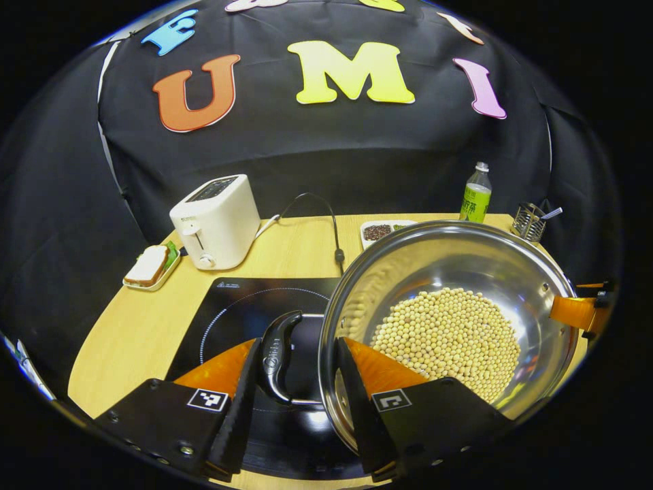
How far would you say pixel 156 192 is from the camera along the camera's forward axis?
1.773ft

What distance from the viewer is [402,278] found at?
8.17 inches

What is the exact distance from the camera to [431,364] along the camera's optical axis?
15.2 centimetres

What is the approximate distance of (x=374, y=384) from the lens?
7.9 cm

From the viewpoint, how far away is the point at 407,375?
8.5 centimetres

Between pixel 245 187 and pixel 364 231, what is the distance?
285 mm

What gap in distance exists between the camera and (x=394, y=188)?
0.608 metres

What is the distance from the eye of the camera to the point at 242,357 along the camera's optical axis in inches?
4.13

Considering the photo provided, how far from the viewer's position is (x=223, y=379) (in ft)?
0.258

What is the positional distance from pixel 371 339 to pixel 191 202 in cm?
38.2

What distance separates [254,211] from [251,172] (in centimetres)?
15.8

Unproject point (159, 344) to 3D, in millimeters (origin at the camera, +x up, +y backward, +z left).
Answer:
(-181, -237, 264)

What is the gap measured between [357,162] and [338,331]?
538 millimetres

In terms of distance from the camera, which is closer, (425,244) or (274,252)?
(425,244)

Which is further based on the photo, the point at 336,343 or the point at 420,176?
the point at 420,176

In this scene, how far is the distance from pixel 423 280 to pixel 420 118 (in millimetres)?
542

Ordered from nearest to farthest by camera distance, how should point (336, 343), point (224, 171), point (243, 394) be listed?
point (243, 394), point (336, 343), point (224, 171)

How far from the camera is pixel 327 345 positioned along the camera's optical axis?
0.404 ft

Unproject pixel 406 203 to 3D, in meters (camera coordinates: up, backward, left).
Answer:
(0.145, -0.638, -0.251)

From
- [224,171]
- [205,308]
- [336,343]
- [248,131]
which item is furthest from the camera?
[224,171]

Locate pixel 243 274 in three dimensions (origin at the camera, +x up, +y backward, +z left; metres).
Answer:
(-0.065, -0.392, 0.159)

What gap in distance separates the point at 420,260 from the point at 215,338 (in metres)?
0.255

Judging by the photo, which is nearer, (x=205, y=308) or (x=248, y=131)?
(x=205, y=308)
